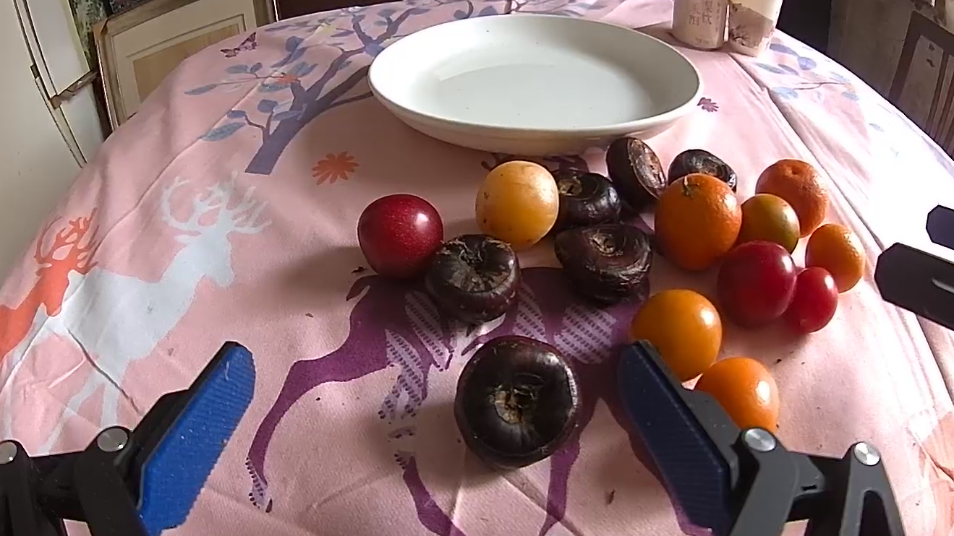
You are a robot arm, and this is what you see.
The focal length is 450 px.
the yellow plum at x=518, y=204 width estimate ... 38 mm
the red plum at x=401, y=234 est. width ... 39 mm
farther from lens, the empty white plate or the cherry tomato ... the empty white plate
